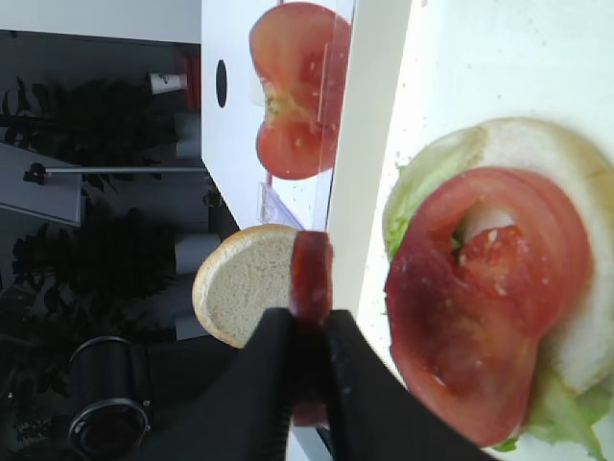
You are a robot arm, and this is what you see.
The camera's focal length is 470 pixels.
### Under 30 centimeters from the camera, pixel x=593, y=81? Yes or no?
yes

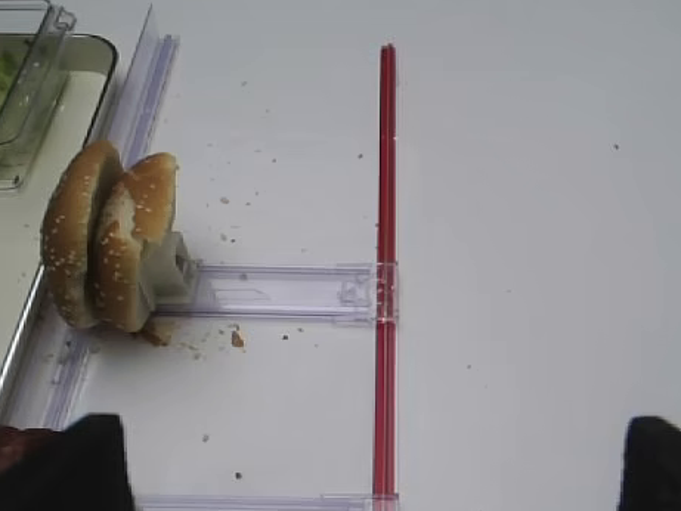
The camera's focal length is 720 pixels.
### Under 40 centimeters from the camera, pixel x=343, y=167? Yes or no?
no

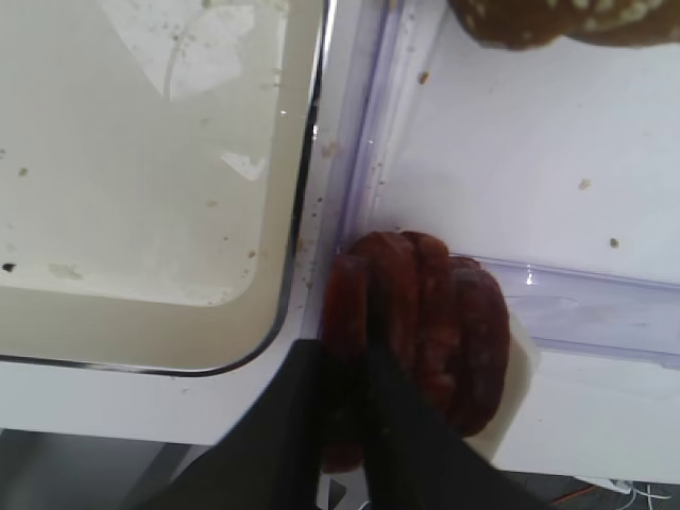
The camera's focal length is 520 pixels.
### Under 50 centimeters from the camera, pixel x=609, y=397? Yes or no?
yes

